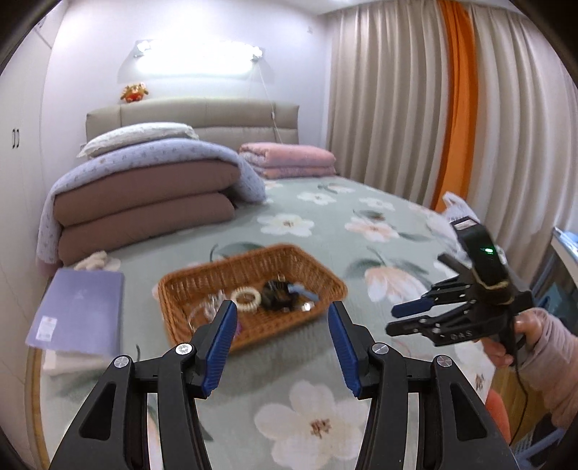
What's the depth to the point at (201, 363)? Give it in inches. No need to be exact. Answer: 3
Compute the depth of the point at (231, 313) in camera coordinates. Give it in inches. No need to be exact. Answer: 4
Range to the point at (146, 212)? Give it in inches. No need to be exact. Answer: 21
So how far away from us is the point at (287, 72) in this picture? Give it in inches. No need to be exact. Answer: 69
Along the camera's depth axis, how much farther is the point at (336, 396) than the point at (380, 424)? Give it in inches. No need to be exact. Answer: 8
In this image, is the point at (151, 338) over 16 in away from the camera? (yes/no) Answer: No.
